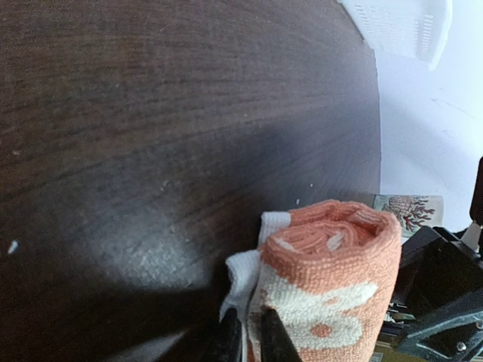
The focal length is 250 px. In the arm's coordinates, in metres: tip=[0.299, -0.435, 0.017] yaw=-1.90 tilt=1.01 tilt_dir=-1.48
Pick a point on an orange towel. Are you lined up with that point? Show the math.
Orange towel: pixel (329, 267)
Spot straight below the gripper: (250, 320)
Offset right in the picture ≈ 0.007 m
Offset up in the picture ≈ 0.027 m
Picture right, in the arm's axes = (cos(yaw), sin(yaw)) = (cos(-1.90), sin(-1.90)) = (-0.323, -0.946)
Picture up, in the arm's axes = (-sin(yaw), cos(yaw)) = (0.946, -0.323)
Move = offset right × picture right + offset up × picture up = 0.007 × (-0.323, -0.946) + 0.027 × (0.946, -0.323) = (0.023, -0.015) m
Target = tip + move = (0.299, -0.435) + (0.023, -0.015) = (0.322, -0.450) m
Length of the move = √(0.023² + (-0.015)²) = 0.027 m
Lined up (within 0.02 m)? 0.027 ≥ 0.02, so no
